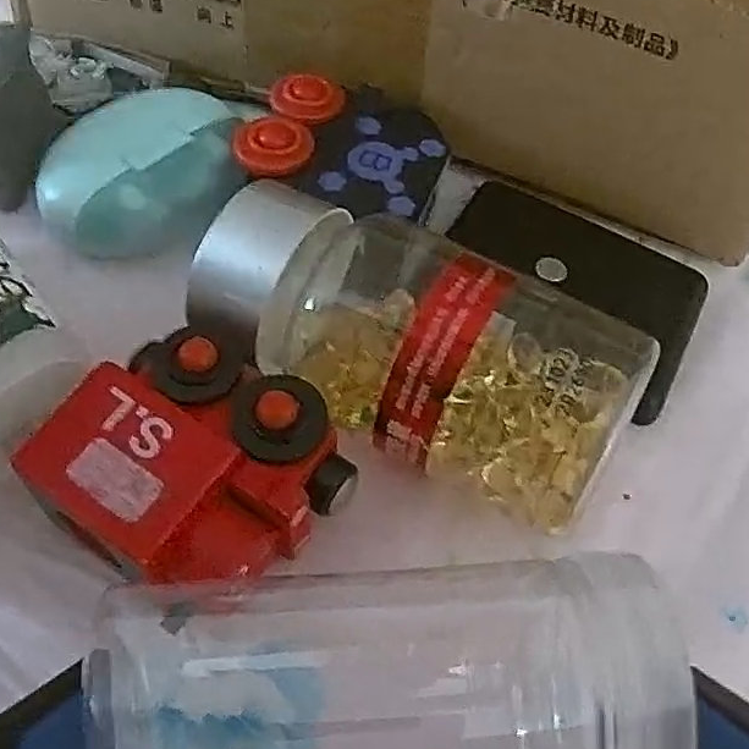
For a two-finger grasp, how wide is the red toy vehicle (inches)? Digits only.

2.1

depth of the red toy vehicle
Answer in inches. Digits only.

6.5

